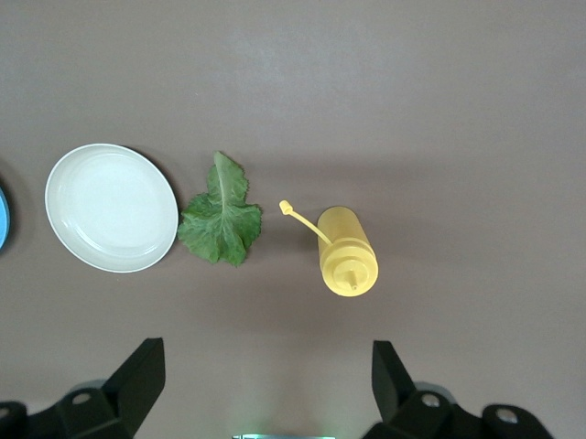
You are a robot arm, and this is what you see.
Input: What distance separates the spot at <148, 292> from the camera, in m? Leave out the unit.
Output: 0.586
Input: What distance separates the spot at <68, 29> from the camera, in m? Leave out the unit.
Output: 0.472
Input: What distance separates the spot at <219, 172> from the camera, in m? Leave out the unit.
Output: 0.514
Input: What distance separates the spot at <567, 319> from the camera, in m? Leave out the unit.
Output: 0.575
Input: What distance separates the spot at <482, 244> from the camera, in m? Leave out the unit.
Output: 0.542
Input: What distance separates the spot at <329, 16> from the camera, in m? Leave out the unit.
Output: 0.458
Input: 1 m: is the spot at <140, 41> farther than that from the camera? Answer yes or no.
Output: No.
